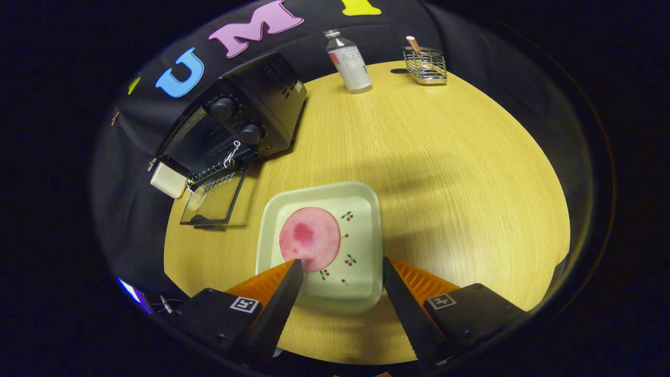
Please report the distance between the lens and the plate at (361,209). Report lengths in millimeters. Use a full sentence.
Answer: The plate at (361,209) appears at a camera distance of 187 mm.
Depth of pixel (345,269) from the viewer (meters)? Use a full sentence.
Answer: Measured from the camera, pixel (345,269) is 0.162 m away.
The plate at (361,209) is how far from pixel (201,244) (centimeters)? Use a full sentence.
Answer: Measured point to point, pixel (201,244) and the plate at (361,209) are 37.8 cm apart.
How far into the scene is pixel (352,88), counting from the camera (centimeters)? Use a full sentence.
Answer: Looking through the camera, pixel (352,88) is about 29.9 cm away.
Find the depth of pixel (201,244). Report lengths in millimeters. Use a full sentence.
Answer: From the viewpoint of this photo, pixel (201,244) is 285 mm away.
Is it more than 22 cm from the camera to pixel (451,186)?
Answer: No
